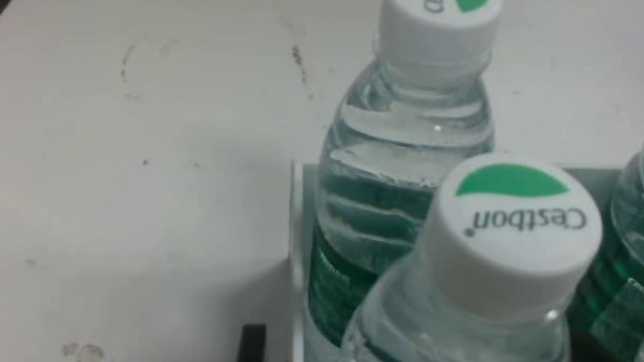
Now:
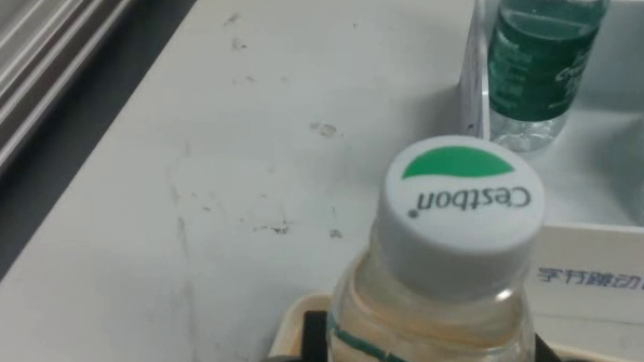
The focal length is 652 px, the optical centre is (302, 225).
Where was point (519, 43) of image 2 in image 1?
[349, 274]
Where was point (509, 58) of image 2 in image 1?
[338, 289]
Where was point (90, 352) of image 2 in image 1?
out of view
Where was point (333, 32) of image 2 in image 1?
[113, 175]
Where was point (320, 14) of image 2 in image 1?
[97, 145]
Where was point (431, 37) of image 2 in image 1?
[252, 178]
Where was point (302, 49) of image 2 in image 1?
[64, 205]
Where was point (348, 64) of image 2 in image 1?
[132, 229]
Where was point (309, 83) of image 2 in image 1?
[70, 267]
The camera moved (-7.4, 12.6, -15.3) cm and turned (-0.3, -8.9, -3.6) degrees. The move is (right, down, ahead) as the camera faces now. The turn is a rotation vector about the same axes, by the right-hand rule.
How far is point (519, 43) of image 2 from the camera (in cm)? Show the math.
In image 1: (349, 274)
Lens distortion: small
Without the rotation = (349, 274) rotated by (0.3, 8.9, 3.6) degrees = (450, 278)
Disparity in y = 278 − 43 = 235 px
Pixels from centre = 278 − 225 = 53 px
Depth = (focal length × move down − pixels from centre × move ahead) ÷ disparity = (652 × 12.6 − 53 × (-15.3)) ÷ 235 = (8215.2 − (-810.9)) ÷ 235 = 9026.1 ÷ 235 = 38.4 cm
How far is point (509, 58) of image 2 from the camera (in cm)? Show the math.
In image 1: (338, 289)
Lens distortion: small
Without the rotation = (338, 289) rotated by (0.3, 8.9, 3.6) degrees = (437, 292)
Disparity in y = 292 − 58 = 234 px
Pixels from centre = 292 − 225 = 67 px
Depth = (focal length × move down − pixels from centre × move ahead) ÷ disparity = (652 × 12.6 − 67 × (-15.3)) ÷ 234 = (8215.2 − (-1025.1)) ÷ 234 = 9240.3 ÷ 234 = 39.5 cm
